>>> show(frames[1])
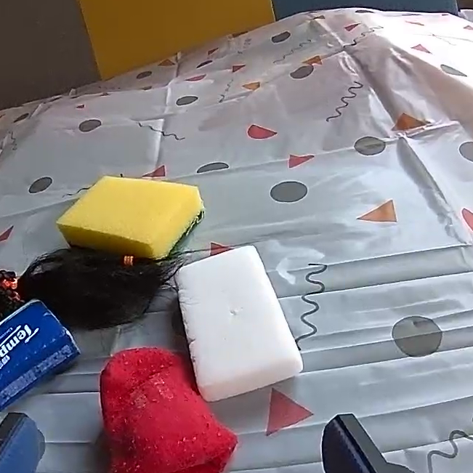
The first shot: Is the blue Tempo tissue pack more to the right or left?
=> left
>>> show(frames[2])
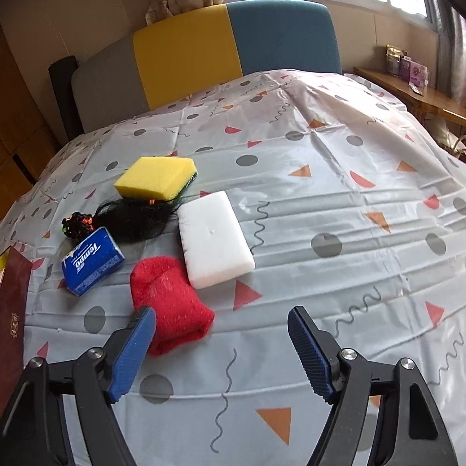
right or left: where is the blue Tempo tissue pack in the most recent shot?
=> left
